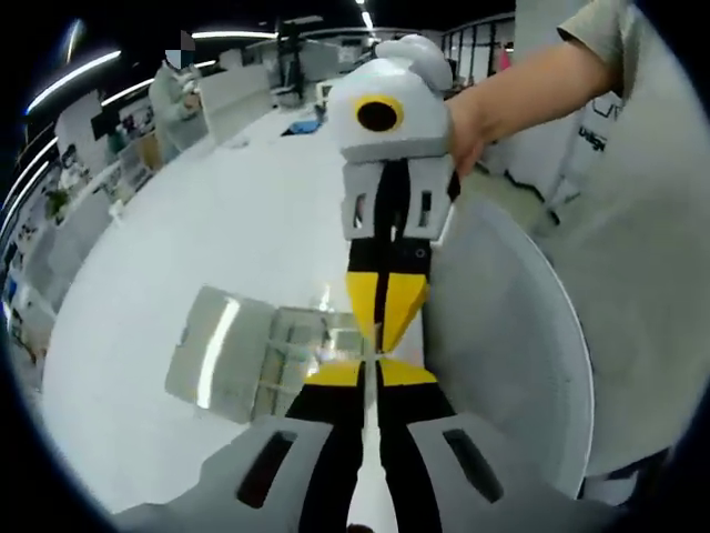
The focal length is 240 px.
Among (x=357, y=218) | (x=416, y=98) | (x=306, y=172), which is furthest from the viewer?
(x=306, y=172)

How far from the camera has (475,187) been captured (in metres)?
2.187

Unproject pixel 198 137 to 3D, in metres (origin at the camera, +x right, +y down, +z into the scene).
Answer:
(-1.027, -0.743, 1.030)

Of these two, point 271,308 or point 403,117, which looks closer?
point 403,117

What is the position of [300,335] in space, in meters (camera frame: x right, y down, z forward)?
(-0.092, 0.109, 0.312)

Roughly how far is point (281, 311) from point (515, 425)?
31.3 centimetres

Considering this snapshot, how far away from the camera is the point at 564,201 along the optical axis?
1362 mm

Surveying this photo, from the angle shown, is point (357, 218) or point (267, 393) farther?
point (267, 393)

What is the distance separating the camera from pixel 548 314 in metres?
0.185

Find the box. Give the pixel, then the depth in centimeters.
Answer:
(300, 339), 30.9 centimeters

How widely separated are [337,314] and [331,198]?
32.6 centimetres

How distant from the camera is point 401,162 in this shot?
157 millimetres

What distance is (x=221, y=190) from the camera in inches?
23.01

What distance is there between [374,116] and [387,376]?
130mm

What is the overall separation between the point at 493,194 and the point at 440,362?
2.316 meters

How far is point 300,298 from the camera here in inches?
14.02

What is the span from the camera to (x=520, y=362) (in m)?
0.198

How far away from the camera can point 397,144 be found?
13.6 cm
